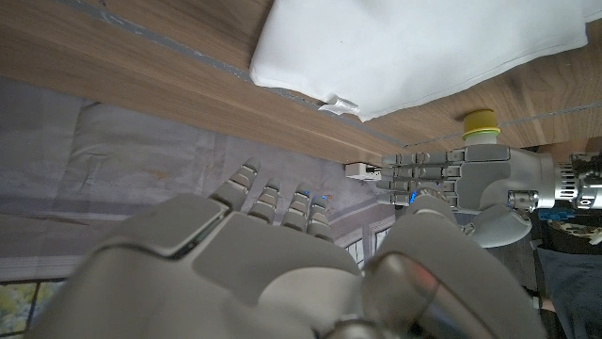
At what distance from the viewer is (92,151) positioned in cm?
38.7

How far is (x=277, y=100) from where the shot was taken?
14.74 inches

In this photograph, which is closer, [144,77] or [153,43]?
[153,43]

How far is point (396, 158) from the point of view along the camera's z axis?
1.172 feet

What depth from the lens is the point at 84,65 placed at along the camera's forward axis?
0.298m

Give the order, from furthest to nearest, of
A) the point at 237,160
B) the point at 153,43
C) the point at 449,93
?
the point at 237,160
the point at 449,93
the point at 153,43

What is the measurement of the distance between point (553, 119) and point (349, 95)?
0.377 meters

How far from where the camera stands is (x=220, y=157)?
533 mm

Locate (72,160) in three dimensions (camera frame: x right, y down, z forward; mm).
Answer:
(-411, -27, 370)

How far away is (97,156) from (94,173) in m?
0.030

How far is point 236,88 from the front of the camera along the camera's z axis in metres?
0.340

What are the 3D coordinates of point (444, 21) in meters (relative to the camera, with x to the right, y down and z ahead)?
(0.136, -0.140, 0.203)

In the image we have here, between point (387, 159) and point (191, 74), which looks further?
point (387, 159)

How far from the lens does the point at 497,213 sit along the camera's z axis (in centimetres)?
26.0

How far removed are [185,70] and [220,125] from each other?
0.635 feet

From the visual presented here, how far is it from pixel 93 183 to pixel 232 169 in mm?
260

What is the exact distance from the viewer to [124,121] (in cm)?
42.3

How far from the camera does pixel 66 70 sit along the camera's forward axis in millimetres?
309

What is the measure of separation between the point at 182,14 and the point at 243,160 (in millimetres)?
375

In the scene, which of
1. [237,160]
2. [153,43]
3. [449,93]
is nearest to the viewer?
[153,43]

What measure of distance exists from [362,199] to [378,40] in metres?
0.742

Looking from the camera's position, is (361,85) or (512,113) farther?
(512,113)

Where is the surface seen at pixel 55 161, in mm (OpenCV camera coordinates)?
(-425, -25, 358)
